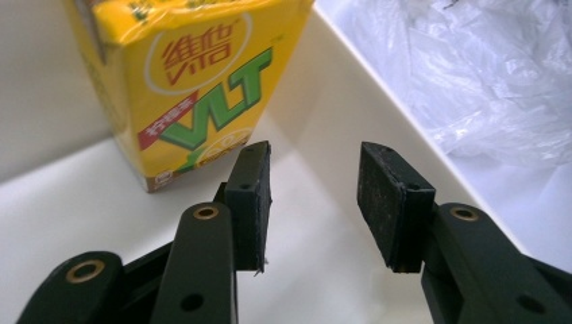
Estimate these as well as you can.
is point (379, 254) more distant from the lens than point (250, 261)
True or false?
True.
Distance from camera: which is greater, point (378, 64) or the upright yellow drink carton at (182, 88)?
Point (378, 64).
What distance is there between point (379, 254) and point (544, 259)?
About 157 mm.
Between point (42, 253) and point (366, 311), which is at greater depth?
Point (366, 311).
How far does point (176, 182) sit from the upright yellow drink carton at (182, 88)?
About 81 mm.
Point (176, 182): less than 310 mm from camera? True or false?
True.
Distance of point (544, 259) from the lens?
About 230 mm.
